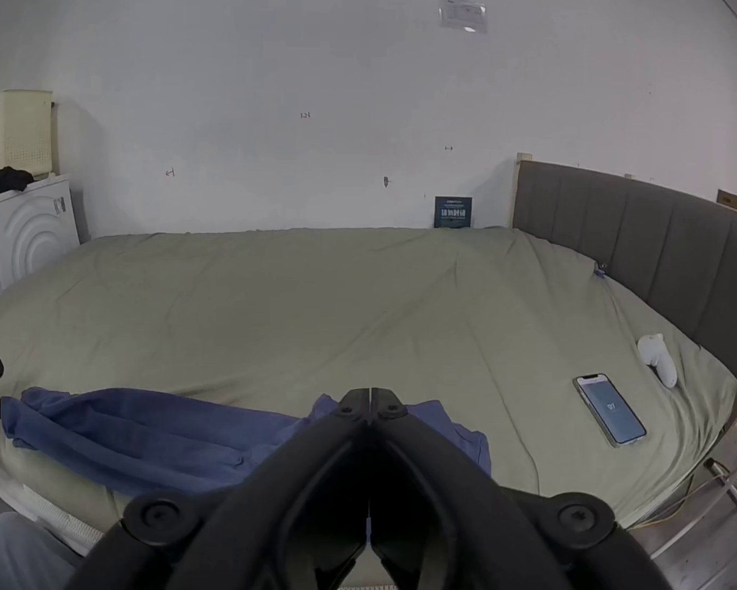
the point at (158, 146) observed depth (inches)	41
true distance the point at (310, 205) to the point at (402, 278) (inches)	27
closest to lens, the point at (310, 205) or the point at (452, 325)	point at (452, 325)
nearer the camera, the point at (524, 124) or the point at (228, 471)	point at (228, 471)
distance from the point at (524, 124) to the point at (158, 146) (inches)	66
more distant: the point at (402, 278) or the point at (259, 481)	point at (402, 278)
